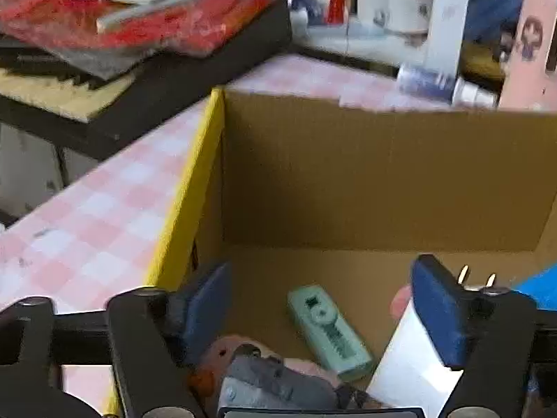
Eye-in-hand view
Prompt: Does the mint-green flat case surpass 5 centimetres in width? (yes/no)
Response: no

